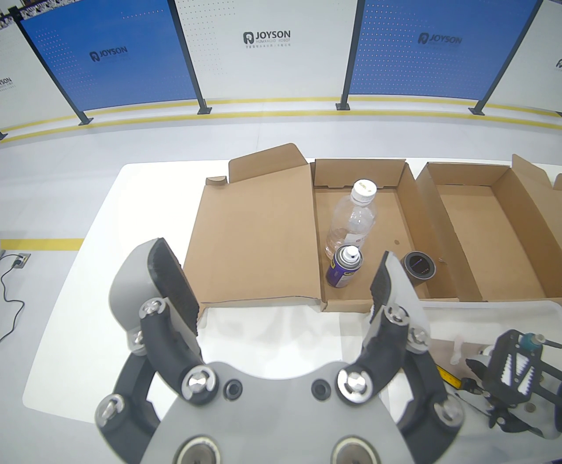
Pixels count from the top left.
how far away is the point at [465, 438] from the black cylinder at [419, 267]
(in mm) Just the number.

265

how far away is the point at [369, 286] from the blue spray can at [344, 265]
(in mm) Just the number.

117

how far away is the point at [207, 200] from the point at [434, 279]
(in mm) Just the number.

502

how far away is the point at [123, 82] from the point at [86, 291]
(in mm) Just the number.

2645

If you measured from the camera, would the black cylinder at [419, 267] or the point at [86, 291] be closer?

black cylinder at [419, 267]

